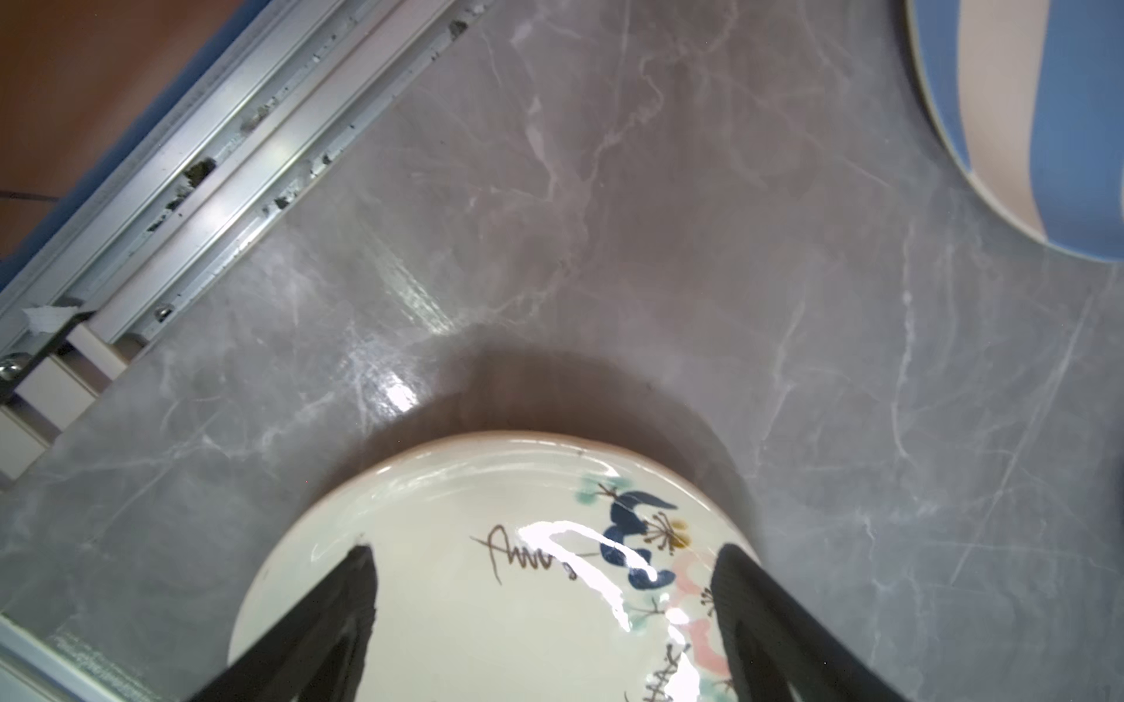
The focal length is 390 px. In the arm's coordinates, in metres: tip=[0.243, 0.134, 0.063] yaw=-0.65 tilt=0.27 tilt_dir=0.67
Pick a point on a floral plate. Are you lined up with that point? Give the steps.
Floral plate: at (544, 544)
Spot straight below the gripper: (542, 479)
Error right in the picture ~ 0.001 m
Error up in the picture ~ -0.027 m
Picture right, in the arm's axes = (cos(yaw), sin(yaw)) = (cos(-0.65), sin(-0.65)) = (0.796, -0.605)
Picture up, in the arm's axes = (-sin(yaw), cos(yaw)) = (0.605, 0.796)
Move = error right * picture right + error up * picture up = 0.001 * (0.796, -0.605) + (-0.027) * (0.605, 0.796) = (-0.016, -0.022) m
Target = tip + move = (0.243, 0.134) + (-0.016, -0.022) = (0.227, 0.112) m
Distance to move = sqrt((-0.016)**2 + (-0.022)**2) = 0.027 m
Lined up (within 0.02 m)? 0.027 >= 0.02, so no
